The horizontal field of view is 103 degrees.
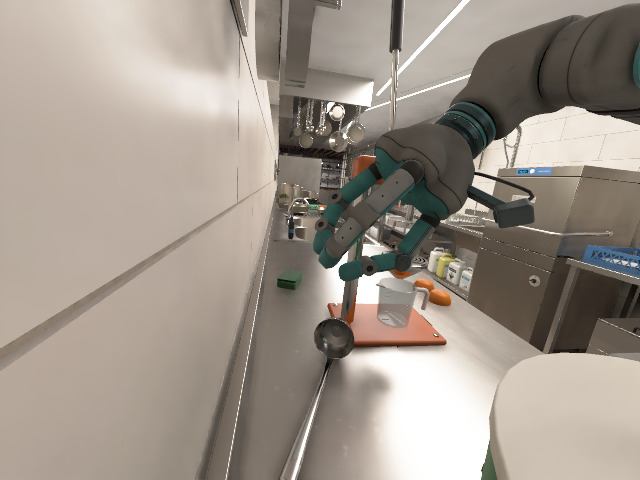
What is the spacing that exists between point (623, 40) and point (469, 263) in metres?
3.783

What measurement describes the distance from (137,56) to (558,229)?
7.729ft

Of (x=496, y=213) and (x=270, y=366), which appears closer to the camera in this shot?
(x=496, y=213)

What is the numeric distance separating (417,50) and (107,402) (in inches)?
120.77

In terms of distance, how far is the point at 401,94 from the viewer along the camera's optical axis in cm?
353.1

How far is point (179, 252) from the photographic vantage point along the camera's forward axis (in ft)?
0.490

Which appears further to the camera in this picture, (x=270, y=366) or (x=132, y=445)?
(x=270, y=366)

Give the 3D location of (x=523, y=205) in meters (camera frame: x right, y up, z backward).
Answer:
(0.168, 0.028, -0.211)

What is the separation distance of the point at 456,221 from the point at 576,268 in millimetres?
1593

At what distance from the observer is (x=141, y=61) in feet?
0.328

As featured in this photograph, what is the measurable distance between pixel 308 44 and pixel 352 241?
7.57 inches

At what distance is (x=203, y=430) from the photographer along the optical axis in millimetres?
228

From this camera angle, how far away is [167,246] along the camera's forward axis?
5.40 inches

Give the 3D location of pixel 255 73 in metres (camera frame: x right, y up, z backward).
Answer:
(-0.124, 0.319, -0.489)

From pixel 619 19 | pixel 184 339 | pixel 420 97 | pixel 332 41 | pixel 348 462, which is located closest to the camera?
pixel 184 339

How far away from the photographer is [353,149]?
9317 mm

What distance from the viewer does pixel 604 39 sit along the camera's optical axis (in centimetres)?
19.6

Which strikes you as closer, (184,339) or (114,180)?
(114,180)

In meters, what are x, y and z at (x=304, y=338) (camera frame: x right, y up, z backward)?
(-0.036, -0.228, -0.591)

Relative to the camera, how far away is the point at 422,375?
50.8cm

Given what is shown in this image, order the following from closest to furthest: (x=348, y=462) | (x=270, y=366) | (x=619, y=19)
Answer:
(x=619, y=19) < (x=348, y=462) < (x=270, y=366)

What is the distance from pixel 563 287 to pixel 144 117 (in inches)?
99.35

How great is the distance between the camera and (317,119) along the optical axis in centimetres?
530.2
